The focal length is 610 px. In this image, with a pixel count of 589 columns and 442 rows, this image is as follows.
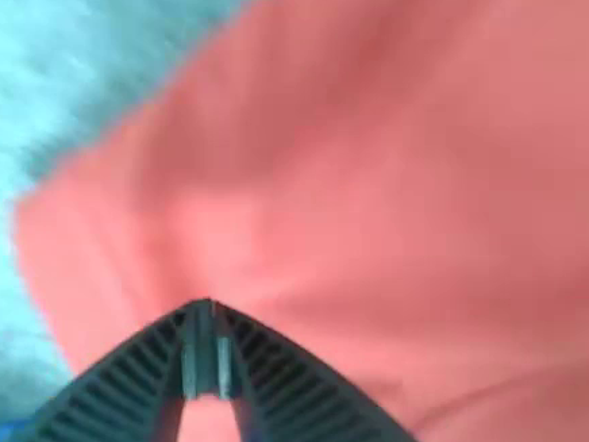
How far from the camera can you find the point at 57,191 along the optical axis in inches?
6.41

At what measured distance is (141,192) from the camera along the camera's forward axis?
0.537 feet

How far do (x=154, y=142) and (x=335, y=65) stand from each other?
5.1 centimetres

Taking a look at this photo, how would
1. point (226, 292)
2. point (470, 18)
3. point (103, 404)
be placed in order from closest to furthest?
point (103, 404), point (470, 18), point (226, 292)

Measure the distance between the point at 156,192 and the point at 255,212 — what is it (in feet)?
0.091

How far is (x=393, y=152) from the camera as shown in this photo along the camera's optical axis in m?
0.163

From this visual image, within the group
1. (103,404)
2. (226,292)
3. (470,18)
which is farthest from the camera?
(226,292)

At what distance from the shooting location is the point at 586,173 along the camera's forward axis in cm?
16.8

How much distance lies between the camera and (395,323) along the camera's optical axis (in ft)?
0.597

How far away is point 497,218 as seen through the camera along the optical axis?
171mm

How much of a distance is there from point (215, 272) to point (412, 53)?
0.079 m

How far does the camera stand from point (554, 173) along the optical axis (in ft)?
0.549

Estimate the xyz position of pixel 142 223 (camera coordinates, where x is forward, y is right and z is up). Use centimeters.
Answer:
(16.7, -4.2, -0.1)

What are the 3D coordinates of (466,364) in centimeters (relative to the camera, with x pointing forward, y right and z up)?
(18.8, 5.1, -4.3)

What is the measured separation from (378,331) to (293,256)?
0.116 ft

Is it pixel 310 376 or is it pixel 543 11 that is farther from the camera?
pixel 543 11

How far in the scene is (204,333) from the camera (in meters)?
0.122

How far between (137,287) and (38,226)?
32 millimetres

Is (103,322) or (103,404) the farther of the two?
(103,322)

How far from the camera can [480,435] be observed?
198 millimetres

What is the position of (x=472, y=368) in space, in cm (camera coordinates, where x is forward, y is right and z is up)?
(18.9, 5.3, -4.4)

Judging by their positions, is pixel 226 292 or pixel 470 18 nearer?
pixel 470 18

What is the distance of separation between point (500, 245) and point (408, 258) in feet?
0.083
